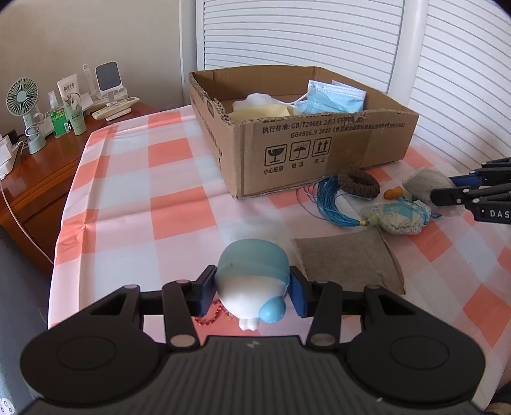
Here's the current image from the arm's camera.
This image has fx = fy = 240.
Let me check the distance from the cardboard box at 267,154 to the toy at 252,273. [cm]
10.8 cm
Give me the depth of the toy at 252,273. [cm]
12.2 cm
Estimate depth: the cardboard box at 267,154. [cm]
19.3 cm
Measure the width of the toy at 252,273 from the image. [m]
0.039 m
